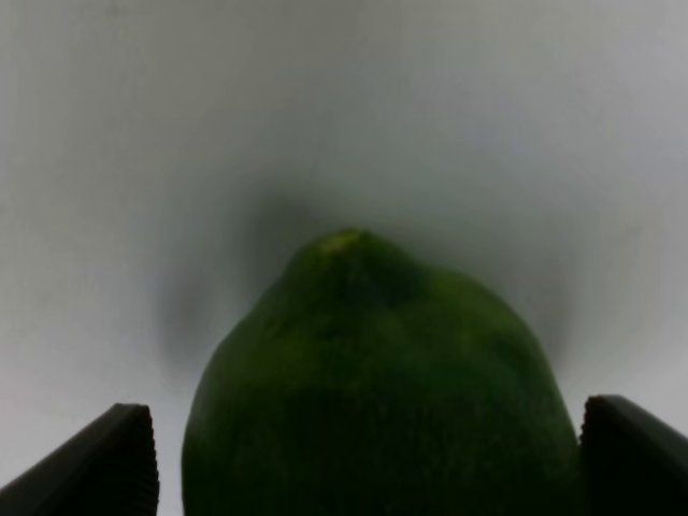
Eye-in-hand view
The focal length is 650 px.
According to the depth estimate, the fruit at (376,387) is ninety-two millimetres from the camera.
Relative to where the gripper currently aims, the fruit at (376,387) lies zero millimetres right and twenty-four millimetres up.
